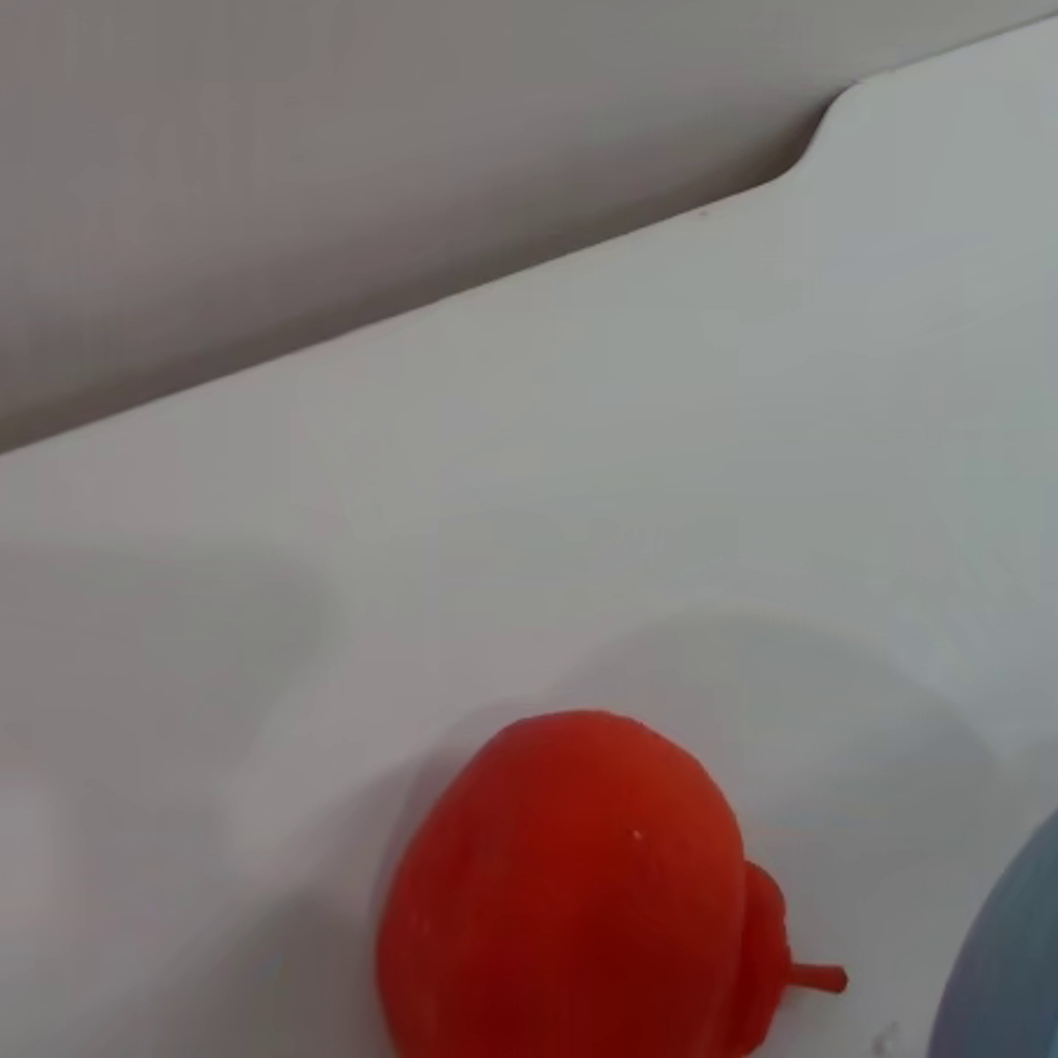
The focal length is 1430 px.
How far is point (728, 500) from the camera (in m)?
0.385
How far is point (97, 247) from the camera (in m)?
0.340
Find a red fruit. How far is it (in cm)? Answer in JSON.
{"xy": [580, 911], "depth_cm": 26.3}
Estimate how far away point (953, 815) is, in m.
0.357
